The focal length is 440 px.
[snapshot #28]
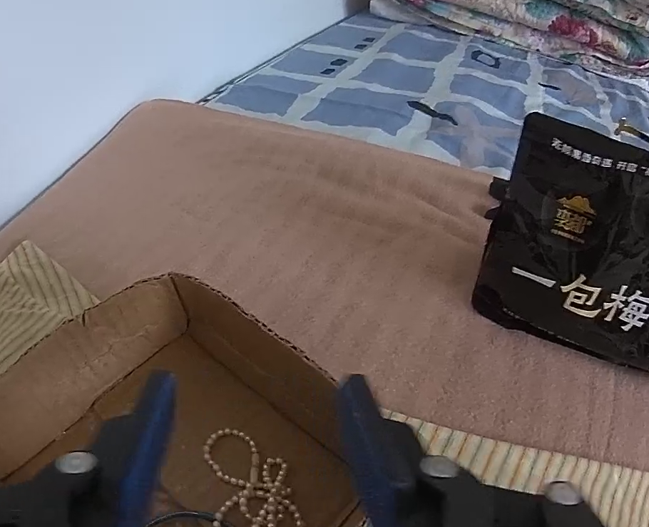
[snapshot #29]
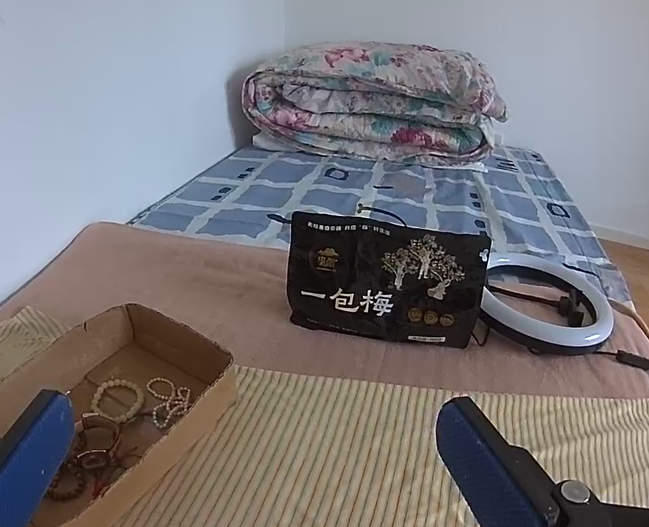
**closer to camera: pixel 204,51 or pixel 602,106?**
Pixel 204,51

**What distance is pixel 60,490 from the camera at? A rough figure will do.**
302 millimeters

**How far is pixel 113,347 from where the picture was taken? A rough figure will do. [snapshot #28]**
231 millimeters

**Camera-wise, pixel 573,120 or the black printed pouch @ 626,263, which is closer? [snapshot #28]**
The black printed pouch @ 626,263

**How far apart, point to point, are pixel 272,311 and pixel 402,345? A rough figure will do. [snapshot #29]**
177 millimeters

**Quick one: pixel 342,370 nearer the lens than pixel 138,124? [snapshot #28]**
Yes

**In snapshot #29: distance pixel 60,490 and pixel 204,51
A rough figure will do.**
1052 millimeters

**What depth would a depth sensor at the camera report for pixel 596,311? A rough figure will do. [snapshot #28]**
253 millimeters

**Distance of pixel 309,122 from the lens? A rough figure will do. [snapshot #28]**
513 millimeters

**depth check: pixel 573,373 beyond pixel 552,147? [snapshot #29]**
No

